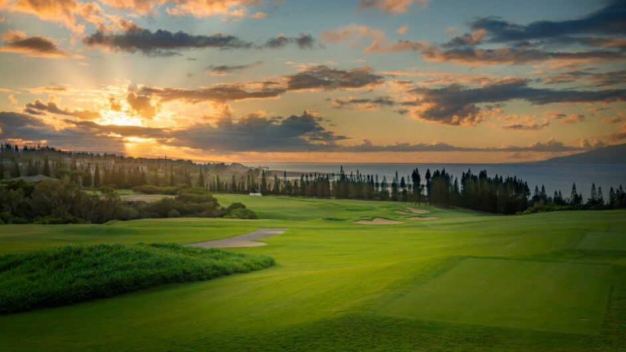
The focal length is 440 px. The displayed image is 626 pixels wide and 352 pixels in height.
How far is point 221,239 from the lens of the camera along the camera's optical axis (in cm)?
3288

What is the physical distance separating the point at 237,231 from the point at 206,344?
30.2 m

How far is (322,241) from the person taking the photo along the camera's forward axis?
30.7 metres

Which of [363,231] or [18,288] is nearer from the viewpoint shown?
[18,288]

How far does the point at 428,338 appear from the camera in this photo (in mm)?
7327

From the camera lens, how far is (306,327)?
27.0ft

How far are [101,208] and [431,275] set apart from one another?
73341mm

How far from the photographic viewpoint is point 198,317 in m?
9.87

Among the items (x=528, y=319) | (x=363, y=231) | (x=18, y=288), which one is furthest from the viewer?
(x=363, y=231)

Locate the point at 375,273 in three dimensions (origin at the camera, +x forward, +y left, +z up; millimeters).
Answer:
(12662, -1815, -2831)

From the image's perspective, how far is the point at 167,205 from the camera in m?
76.5

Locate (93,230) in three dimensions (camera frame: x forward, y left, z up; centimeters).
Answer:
(3520, 1756, -440)

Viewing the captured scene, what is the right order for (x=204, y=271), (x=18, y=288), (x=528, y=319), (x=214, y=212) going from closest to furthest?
1. (x=528, y=319)
2. (x=18, y=288)
3. (x=204, y=271)
4. (x=214, y=212)

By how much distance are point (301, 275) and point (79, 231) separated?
27.1 metres

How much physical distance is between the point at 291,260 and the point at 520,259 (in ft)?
36.7

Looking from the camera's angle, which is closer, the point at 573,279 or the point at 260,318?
the point at 260,318

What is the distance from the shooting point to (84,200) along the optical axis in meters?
74.0

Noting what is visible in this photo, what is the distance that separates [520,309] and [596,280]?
12.1 ft

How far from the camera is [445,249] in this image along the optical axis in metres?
23.1

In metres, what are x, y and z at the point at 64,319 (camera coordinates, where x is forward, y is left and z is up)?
(11.05, 6.25, -3.61)

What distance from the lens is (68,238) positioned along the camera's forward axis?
32.2m

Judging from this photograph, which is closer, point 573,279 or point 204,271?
point 573,279

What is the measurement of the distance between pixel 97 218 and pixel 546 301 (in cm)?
7736
